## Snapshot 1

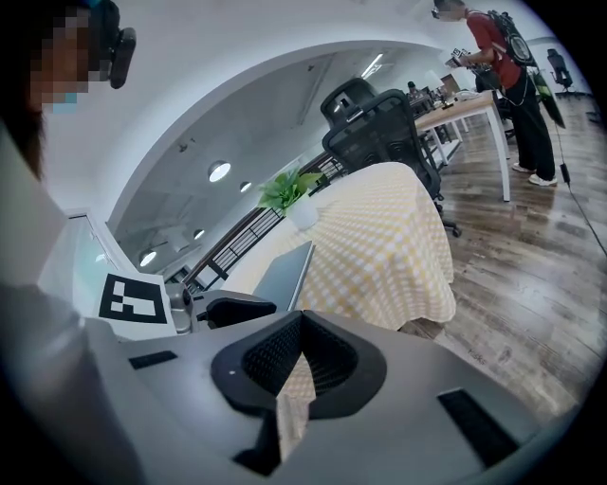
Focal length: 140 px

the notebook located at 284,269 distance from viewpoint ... 12 inches.
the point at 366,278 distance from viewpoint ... 7 inches.
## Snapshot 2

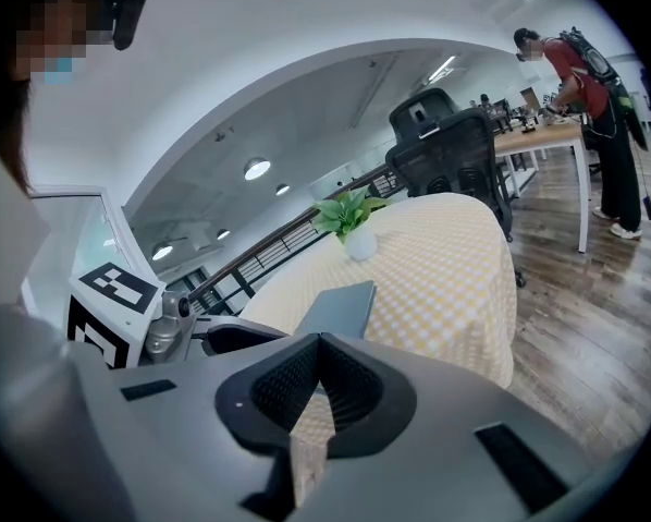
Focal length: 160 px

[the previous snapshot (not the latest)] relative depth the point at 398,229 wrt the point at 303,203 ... -10 inches.
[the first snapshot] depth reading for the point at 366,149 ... 27 inches.
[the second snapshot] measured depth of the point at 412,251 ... 14 inches.
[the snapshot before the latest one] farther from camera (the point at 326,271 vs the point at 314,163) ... The point at 314,163.
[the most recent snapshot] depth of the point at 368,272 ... 15 inches.
